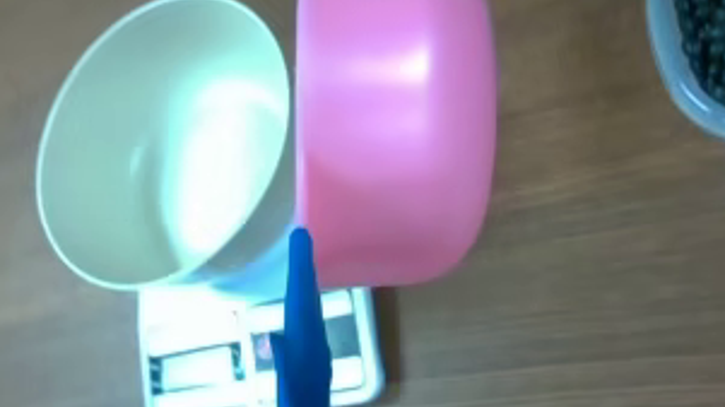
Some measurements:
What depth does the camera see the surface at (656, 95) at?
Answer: 16.1 inches
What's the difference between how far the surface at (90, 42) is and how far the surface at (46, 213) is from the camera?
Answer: 7.2 inches
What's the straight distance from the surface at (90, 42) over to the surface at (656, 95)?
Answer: 16.8 inches
